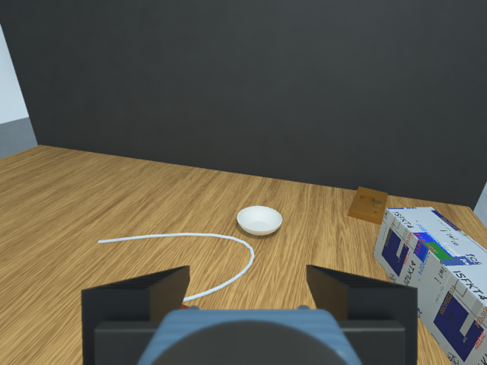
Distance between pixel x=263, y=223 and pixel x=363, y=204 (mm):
220
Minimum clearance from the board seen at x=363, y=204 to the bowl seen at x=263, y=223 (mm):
149
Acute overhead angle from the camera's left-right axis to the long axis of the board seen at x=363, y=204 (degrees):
61
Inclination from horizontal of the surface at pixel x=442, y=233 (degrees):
0
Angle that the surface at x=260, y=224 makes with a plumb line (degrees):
88
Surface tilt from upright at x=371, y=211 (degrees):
89
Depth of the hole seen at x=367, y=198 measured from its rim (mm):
10
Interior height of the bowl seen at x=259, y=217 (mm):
22
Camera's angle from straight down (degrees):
63
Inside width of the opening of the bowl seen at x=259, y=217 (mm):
78
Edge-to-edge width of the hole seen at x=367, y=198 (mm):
31
